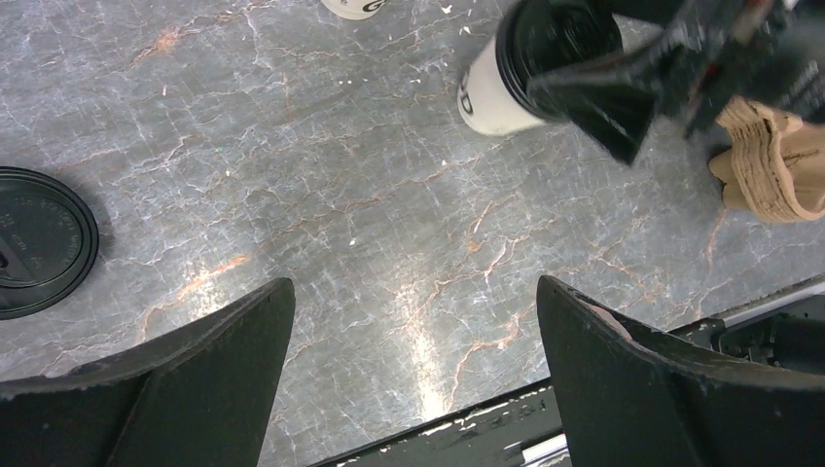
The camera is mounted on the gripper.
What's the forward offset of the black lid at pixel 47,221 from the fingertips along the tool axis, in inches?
About 4 in.
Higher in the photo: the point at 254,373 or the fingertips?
The fingertips.
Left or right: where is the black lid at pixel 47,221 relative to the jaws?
Left.
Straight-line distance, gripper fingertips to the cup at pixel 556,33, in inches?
About 8 in.
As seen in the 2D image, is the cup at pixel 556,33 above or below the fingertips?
Above.
